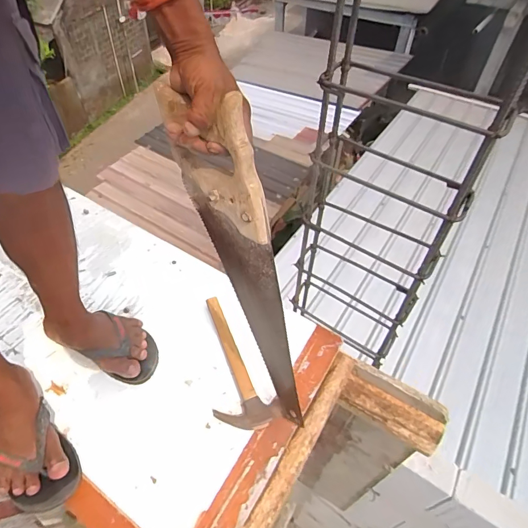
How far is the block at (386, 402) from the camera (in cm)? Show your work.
Edges: (345, 383), (442, 438)
Actual size ≈ 21.0 cm
Apparent size = √((442 - 345)² + (438 - 383)²) = 112 px
Focal length ≈ 400 px
Distance = focal length × actual size / apparent size = 400 × 21.0 / 112 = 75.0 cm
